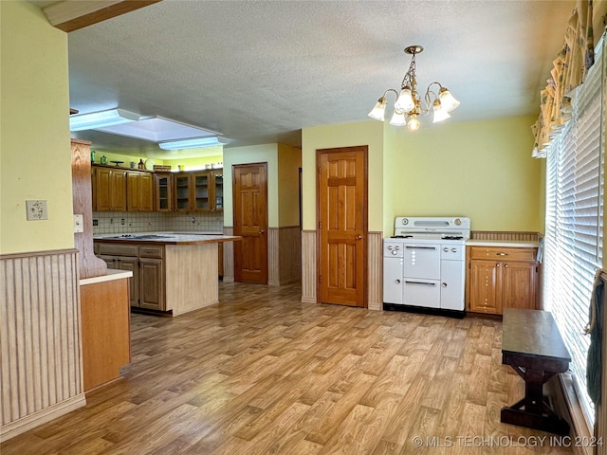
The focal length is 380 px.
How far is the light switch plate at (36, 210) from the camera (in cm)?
215.0
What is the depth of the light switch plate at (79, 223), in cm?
271.1
